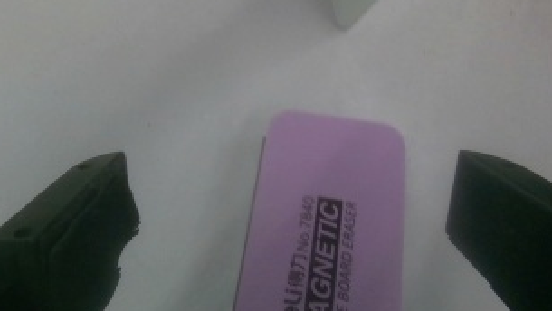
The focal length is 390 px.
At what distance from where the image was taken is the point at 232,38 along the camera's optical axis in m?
0.20

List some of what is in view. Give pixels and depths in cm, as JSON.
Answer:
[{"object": "eraser", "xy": [326, 246], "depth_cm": 12.7}]

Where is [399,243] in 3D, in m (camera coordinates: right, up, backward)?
(0.039, -0.028, -0.128)

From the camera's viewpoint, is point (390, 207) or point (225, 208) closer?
point (390, 207)

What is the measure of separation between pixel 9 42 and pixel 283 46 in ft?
0.47

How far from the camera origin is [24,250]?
0.195ft

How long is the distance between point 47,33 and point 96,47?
0.096 feet

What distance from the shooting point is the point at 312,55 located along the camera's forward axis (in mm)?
196

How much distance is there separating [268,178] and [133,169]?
0.231 feet

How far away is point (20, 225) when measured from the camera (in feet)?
0.21

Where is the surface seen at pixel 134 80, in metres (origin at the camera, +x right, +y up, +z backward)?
(-0.070, 0.037, -0.189)

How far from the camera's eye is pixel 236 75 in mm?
191

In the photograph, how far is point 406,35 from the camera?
201mm

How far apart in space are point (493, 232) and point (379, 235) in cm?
4.6

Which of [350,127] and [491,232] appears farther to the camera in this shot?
[350,127]

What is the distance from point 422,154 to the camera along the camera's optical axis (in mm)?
179

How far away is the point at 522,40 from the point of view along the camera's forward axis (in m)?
0.20
